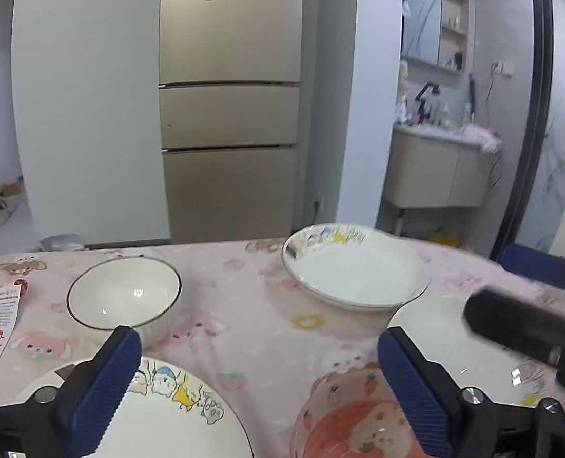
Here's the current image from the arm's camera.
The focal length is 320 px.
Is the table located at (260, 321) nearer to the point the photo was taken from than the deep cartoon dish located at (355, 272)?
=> Yes
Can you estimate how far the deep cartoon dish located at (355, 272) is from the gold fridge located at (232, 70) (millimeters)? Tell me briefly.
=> Around 908 millimeters, point to point.
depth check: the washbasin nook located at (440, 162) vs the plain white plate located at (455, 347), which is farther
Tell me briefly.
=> The washbasin nook is further away.
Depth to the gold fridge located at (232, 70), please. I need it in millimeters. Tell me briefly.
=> It's 1026 millimeters away.
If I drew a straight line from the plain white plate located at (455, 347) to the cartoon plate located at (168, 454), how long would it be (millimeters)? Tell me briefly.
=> approx 310 millimeters
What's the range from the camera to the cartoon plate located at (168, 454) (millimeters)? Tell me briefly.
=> Maybe 184 millimeters.
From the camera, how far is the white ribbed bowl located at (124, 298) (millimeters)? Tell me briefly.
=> 310 millimeters.
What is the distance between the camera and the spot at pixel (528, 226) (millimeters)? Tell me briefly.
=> Close to 1596 millimeters.
